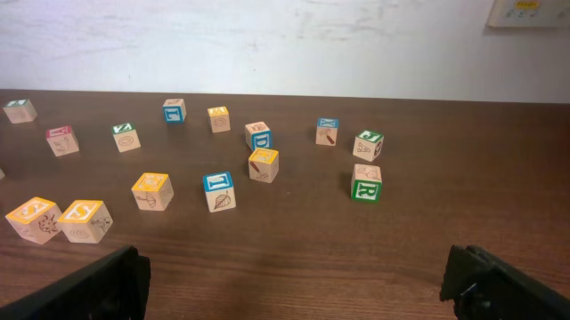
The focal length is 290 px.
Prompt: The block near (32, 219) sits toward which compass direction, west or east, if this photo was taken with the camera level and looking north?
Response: West

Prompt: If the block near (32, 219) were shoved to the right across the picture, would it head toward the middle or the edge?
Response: The middle

